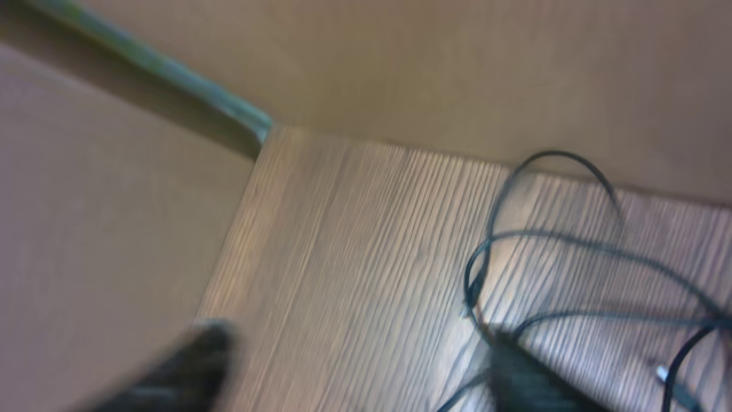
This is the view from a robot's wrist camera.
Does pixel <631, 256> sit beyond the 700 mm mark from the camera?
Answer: no
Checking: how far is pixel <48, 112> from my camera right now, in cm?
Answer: 37.6 cm
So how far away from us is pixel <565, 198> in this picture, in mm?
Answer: 349 mm
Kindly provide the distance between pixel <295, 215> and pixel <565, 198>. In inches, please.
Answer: 13.0 in
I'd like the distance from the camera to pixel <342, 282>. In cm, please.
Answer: 45.2 cm
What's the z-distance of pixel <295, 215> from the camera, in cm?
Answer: 51.7 cm
